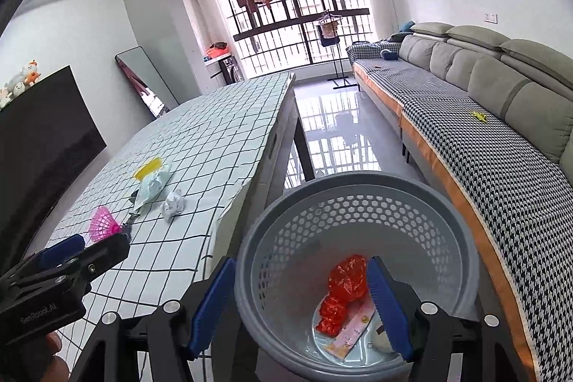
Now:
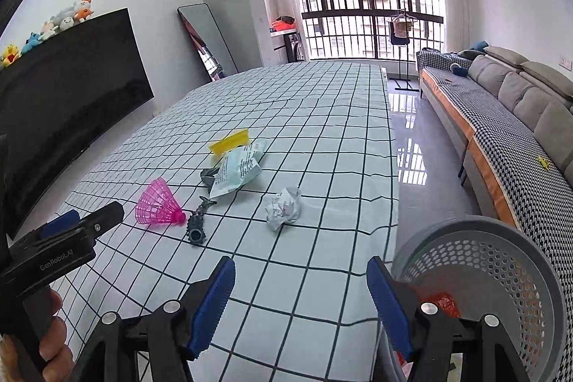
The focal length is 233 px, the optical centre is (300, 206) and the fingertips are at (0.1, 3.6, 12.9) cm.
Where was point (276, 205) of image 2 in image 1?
[165, 203]
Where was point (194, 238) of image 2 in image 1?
[123, 240]
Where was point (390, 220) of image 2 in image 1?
[237, 193]
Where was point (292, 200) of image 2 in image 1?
[178, 198]
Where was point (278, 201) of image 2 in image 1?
[167, 200]
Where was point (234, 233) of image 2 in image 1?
[147, 230]
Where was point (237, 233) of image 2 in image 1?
[148, 230]
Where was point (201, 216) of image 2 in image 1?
[129, 225]
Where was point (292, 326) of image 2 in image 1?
[170, 277]
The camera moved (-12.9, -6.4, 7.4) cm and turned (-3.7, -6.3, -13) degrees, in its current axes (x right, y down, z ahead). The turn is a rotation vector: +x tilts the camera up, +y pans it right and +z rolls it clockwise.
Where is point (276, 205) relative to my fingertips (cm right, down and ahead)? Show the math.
Match in image 1: (165, 203)
Lens distortion: too large to triangulate
Depth by eye ≈ 24.1 cm
Right of the camera = (x - centre x) × depth / focal length = (276 - 300) × 24.1 / 233 = -2.5 cm
Down from the camera = (y - centre y) × depth / focal length = (205 - 206) × 24.1 / 233 = -0.1 cm
Offset = (right, down, depth) - fingertips = (-2.5, -0.1, 24.1) - (0.1, 3.6, 12.9) = (-2.6, -3.7, 11.2) cm
Between the fingers? no
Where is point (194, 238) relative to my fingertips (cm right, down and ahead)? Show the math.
Match in image 1: (123, 240)
Lens distortion: too large to triangulate
Depth by eye ≈ 24.2 cm
Right of the camera ≈ -12.1 cm
Down from the camera ≈ 3.6 cm
Offset = (right, down, depth) - fingertips = (-12.1, 3.6, 24.2) - (0.1, 3.6, 12.9) = (-12.2, 0.0, 11.3) cm
Between the fingers? no
